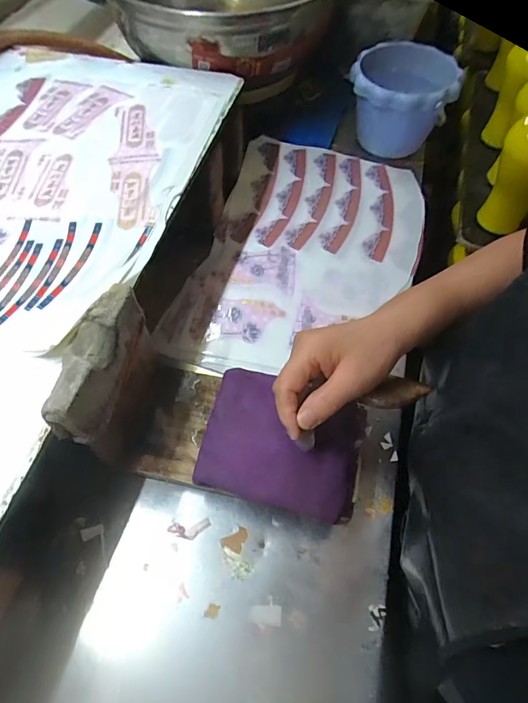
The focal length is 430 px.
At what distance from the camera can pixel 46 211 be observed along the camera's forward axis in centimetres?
44.2

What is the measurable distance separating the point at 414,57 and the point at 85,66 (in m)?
0.482

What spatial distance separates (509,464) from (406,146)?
57.0 cm

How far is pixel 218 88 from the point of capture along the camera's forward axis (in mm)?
578

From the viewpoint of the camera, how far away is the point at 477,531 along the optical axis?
11.17 inches

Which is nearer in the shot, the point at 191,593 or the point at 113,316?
the point at 113,316

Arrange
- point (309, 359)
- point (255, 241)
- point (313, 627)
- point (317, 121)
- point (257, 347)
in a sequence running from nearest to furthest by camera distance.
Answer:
point (309, 359)
point (313, 627)
point (257, 347)
point (255, 241)
point (317, 121)

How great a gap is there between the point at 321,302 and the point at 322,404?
0.231m

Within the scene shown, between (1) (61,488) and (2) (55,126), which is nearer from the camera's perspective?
(1) (61,488)

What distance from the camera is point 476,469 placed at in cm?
29.8

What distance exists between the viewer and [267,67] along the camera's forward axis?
62.9 cm

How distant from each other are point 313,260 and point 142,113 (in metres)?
0.277

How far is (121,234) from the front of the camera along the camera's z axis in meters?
0.421

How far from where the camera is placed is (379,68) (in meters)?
0.670

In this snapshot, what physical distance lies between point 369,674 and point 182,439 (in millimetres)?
256

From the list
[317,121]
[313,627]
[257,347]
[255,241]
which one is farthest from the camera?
[317,121]

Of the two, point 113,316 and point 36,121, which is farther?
point 36,121

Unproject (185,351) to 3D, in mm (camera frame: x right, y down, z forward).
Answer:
(-91, 0, 503)

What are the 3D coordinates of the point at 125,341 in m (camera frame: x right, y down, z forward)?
(-0.116, -0.009, 0.363)

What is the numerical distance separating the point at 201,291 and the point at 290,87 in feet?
1.437

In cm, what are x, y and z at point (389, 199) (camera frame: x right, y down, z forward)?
(18.8, -22.9, 64.9)

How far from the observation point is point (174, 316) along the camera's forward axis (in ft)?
1.762

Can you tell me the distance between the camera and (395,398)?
0.349m
